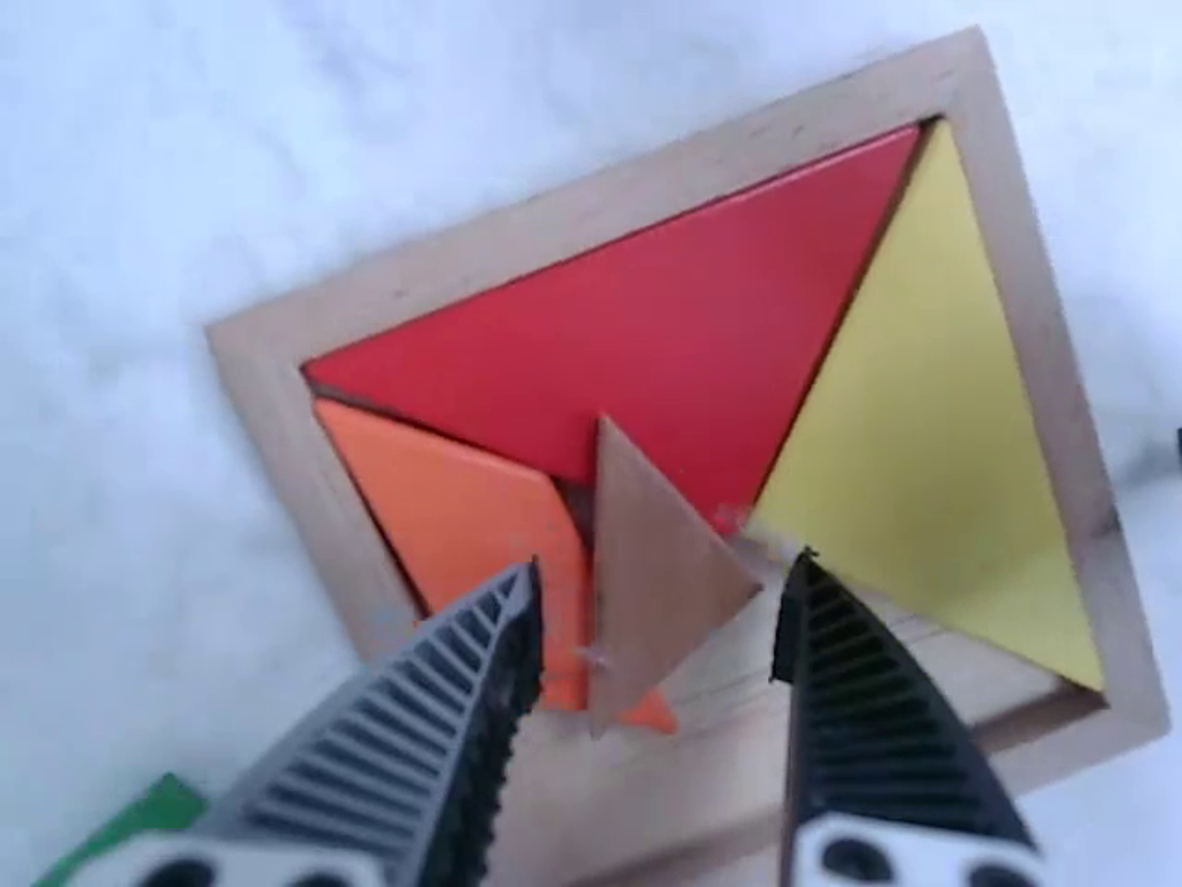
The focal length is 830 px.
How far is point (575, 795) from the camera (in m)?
0.142
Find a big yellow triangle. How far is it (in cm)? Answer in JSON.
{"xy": [922, 424], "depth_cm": 12.9}
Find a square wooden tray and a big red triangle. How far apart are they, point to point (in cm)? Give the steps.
Square wooden tray: at (259, 398), depth ~ 12.3 cm
Big red triangle: at (686, 352), depth ~ 12.4 cm
Gap in the image plane ~ 6.3 cm
Depth gap = 12.4 - 12.3 = 0.1 cm
Total distance = sqrt(gap in the image plane**2 + depth gap**2) = sqrt(6.3**2 + 0.1**2) = 6.3 cm
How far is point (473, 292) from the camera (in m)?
0.121
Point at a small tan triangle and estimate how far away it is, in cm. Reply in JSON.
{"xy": [654, 575], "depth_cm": 12.8}
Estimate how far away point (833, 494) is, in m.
0.129
